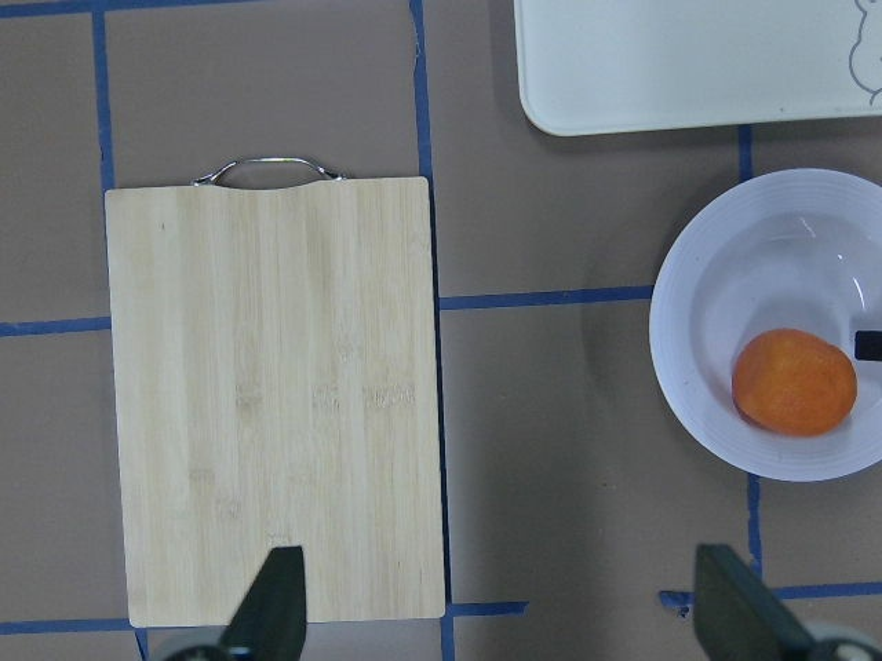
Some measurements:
(1) Please say if the orange is on the left or right of the tool.
1. left
2. right
Solution: 2.
(2) In this image, is the plate near [782, 251] less than 200 mm from the tips of the fingers?
1. No
2. Yes
Solution: 1.
(3) Going 110 mm along the direction the fingers point: short of the orange still?
1. Yes
2. No
Solution: 1.
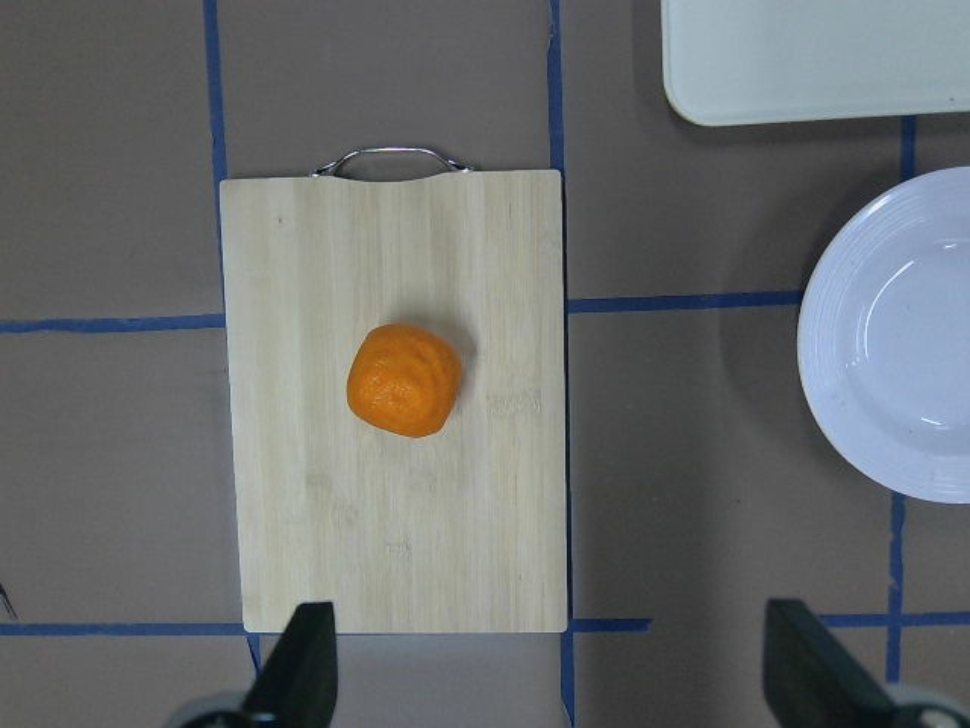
(4) Please say if the plate near [884, 322] is on the left or right of the tool.
1. right
2. left
Solution: 1.
(5) In this image, is the orange less than 700 mm from the tips of the fingers?
1. Yes
2. No
Solution: 1.
(6) Going 100 mm along the direction the fingers point: short of the plate near [884, 322] still?
1. Yes
2. No
Solution: 1.
